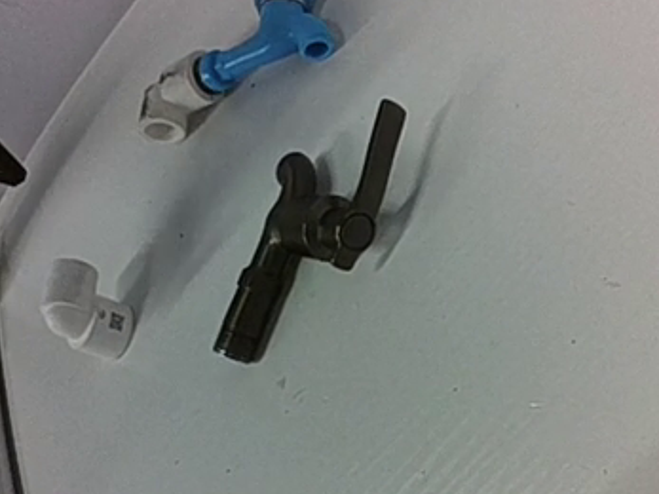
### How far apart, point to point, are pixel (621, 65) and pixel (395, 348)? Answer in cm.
Close to 15.1 centimeters.

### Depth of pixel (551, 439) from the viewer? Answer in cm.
It's 20.5 centimeters away.

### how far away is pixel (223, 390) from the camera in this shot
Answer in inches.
Around 12.6 inches.

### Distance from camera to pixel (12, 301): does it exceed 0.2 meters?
Yes

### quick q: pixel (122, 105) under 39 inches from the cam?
Yes

